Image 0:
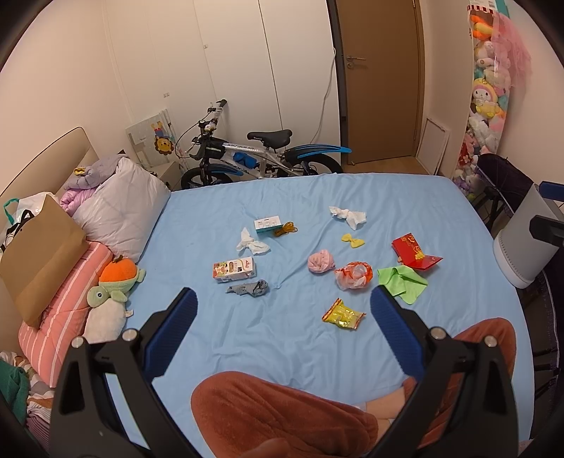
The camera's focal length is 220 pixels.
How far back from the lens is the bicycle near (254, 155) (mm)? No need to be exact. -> It's about 1257 millimeters away.
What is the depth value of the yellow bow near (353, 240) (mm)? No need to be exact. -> It's roughly 626 millimeters from the lens.
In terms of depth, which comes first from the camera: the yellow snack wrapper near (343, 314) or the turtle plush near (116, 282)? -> The nearer one is the yellow snack wrapper.
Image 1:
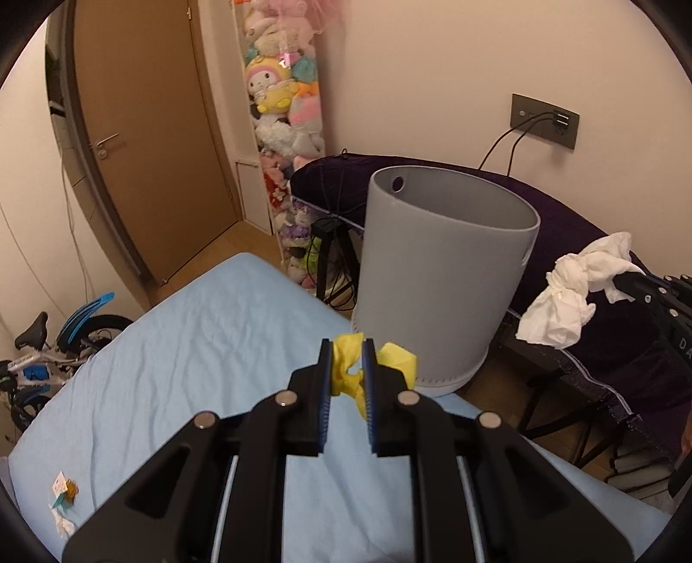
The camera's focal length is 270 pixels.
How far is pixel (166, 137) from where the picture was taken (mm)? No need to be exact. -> About 1094 millimeters.
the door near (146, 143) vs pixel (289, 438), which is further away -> Looks like the door near (146, 143).
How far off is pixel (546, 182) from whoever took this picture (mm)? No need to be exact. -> Close to 468 millimeters.
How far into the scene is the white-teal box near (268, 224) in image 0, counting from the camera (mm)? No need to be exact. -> Estimated at 733 millimeters.
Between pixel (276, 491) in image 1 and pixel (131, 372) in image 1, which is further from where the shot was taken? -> Pixel (131, 372) in image 1, it's more distant.
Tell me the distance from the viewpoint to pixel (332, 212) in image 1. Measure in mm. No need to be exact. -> The camera is 667 millimeters from pixel (332, 212) in image 1.
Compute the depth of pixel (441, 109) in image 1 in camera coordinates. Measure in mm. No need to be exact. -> Approximately 558 millimeters.
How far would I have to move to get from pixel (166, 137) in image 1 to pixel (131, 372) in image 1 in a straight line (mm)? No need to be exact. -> roughly 1361 millimeters
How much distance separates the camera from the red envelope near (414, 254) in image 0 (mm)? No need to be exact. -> 552 millimeters from the camera.
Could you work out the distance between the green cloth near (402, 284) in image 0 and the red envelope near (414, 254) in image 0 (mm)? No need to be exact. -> They're about 123 millimeters apart.
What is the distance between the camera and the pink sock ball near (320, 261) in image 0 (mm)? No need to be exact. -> About 558 millimeters from the camera.
